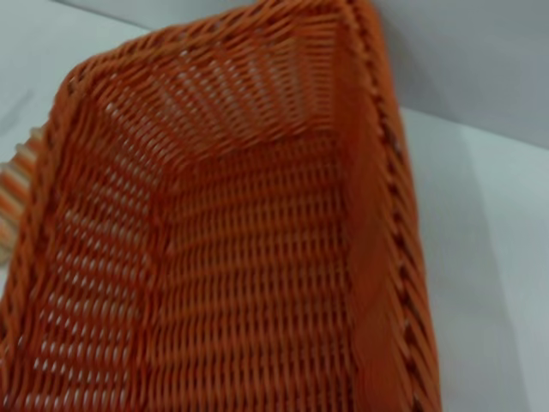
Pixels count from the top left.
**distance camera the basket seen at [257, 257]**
31.7 cm

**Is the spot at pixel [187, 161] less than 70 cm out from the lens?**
Yes

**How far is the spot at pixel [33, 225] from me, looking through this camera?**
28.6 cm

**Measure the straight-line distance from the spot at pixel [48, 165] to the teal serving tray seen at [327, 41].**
I don't see any teal serving tray in this image.

